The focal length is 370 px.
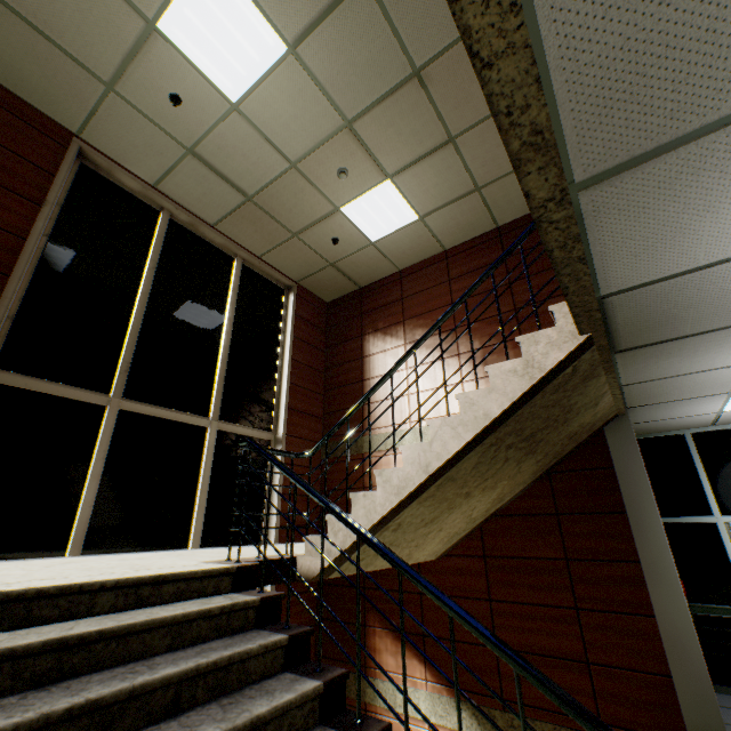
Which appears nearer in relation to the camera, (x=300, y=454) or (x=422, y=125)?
(x=300, y=454)

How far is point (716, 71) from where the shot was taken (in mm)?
1136

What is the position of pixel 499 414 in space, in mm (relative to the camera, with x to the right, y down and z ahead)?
(1001, 362, 2727)

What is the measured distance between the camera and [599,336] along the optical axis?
101 inches

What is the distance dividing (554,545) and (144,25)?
292 inches

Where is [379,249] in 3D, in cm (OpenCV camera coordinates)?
(27, -221, 695)

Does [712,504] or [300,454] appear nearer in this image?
[300,454]

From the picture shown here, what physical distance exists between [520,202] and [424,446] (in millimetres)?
4894

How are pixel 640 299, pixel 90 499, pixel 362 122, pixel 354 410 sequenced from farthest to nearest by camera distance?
pixel 362 122 → pixel 90 499 → pixel 354 410 → pixel 640 299

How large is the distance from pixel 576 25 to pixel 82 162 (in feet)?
20.5

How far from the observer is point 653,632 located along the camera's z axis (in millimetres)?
3771

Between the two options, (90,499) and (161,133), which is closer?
(90,499)

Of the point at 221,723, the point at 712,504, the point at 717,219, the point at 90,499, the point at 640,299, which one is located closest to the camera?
the point at 221,723

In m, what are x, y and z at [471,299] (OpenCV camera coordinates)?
(1.83, -1.13, 6.32)

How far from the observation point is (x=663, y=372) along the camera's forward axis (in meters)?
3.45

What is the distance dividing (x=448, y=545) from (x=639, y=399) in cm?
297

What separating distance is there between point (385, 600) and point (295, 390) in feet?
12.5

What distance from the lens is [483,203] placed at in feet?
19.6

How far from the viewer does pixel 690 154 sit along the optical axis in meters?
1.39

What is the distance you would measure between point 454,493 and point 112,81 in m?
5.99

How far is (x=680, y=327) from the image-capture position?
8.66ft

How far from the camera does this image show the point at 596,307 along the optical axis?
7.29ft

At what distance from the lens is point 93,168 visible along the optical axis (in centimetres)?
509
